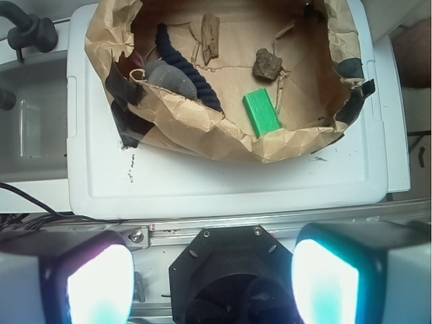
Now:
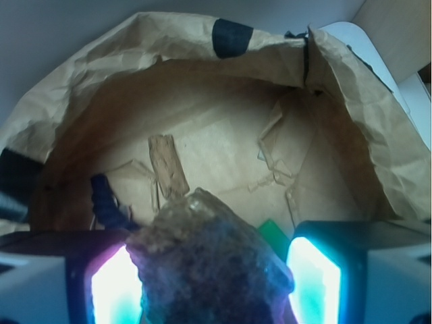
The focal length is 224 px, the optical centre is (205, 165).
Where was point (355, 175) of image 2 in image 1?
[325, 83]
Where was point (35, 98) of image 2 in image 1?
out of view
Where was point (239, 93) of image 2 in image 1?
[272, 9]
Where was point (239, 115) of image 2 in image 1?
[267, 22]
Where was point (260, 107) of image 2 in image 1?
[282, 23]
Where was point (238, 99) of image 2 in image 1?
[270, 13]
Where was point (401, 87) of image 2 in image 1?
[375, 47]
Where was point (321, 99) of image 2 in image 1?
[320, 28]
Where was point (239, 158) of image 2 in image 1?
[257, 48]
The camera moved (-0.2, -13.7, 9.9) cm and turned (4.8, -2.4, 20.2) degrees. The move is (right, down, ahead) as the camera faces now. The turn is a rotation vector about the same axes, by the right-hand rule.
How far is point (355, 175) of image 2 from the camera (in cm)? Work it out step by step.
In image 1: (325, 83)
Lens distortion: too large to triangulate
Depth ~ 17.9 cm
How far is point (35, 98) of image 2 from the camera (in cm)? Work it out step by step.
In image 1: out of view, so can't triangulate
Depth ~ 11.5 cm
